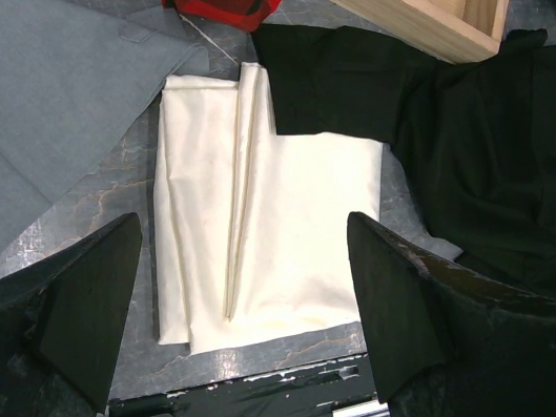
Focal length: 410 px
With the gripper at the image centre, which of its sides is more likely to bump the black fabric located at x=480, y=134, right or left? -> right
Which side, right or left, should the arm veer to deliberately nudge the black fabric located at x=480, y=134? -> right
